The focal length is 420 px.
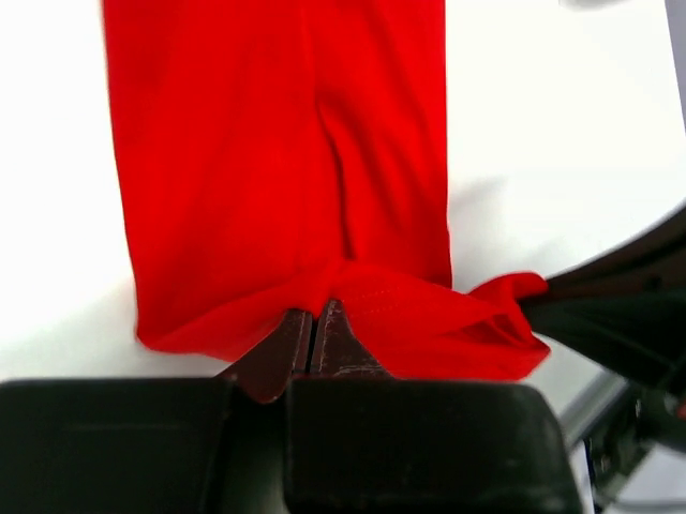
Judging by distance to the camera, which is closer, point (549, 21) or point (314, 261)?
point (314, 261)

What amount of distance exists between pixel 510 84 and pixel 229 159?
10.04 inches

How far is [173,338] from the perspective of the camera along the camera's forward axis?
0.716 feet

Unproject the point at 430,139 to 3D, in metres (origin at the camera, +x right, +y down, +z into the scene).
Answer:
(0.068, -0.087, 0.300)

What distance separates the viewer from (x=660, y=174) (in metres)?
0.483

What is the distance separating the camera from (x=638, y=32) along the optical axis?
44.1 centimetres

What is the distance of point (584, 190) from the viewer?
412mm

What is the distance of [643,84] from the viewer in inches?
17.81

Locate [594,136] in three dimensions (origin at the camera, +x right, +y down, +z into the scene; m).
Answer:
(0.258, -0.124, 0.415)

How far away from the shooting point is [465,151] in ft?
1.086

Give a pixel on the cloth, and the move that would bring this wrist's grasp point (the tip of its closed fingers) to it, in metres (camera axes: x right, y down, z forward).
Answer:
[291, 161], offset (-0.021, -0.077, 0.103)

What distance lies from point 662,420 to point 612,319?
34.1cm

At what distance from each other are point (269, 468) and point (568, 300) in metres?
0.189

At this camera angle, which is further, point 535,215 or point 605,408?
point 605,408

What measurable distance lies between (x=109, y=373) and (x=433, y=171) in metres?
0.241

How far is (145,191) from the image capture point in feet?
0.714

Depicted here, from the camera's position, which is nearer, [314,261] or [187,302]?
[187,302]

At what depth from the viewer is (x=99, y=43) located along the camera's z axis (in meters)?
0.206
